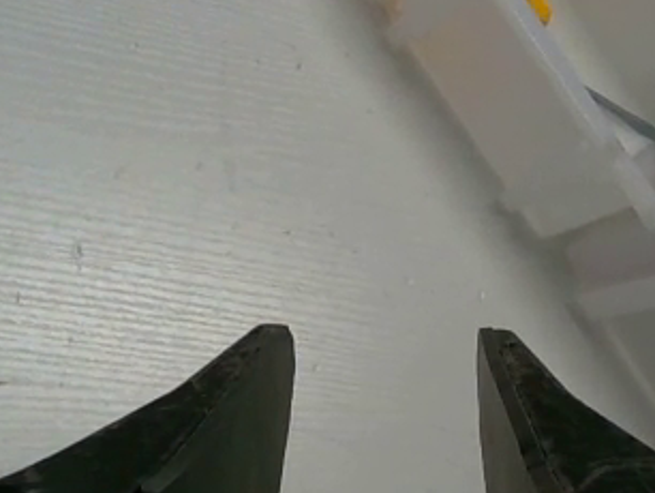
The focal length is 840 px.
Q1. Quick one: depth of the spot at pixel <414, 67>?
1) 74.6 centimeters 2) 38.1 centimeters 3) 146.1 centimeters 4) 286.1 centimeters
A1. 2)

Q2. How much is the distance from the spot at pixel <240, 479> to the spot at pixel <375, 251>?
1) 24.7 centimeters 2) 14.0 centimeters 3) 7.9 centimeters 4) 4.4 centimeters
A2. 1)

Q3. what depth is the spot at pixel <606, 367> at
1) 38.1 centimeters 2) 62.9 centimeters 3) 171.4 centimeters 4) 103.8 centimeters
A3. 1)

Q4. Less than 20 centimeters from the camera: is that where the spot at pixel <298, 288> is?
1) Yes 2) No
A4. 2)

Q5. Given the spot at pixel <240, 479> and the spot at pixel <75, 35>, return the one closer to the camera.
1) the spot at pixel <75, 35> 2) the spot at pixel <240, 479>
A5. 2)

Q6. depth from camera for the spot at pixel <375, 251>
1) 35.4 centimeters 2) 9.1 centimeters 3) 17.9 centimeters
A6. 1)

